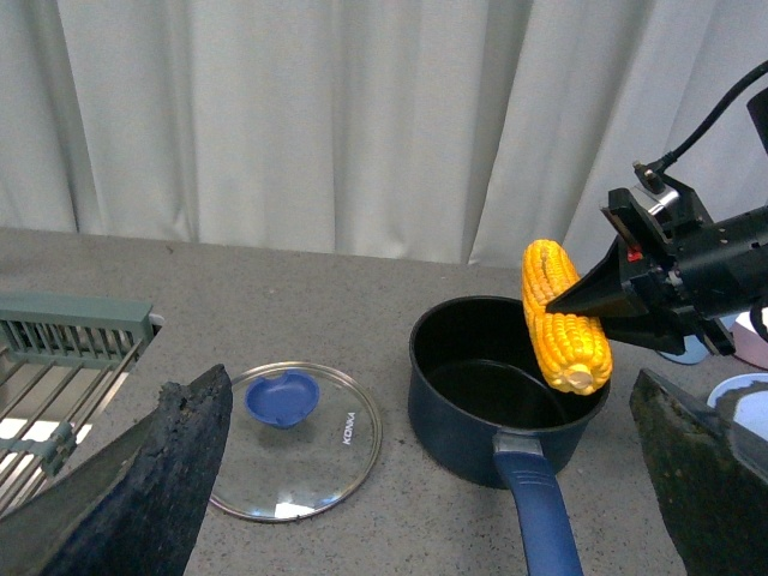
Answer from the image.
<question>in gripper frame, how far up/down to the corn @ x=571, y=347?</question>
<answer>down: 11.6 cm</answer>
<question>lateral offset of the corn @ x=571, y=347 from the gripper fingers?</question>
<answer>right: 11.1 cm</answer>
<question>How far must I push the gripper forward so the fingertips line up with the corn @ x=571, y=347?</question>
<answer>17.0 cm</answer>
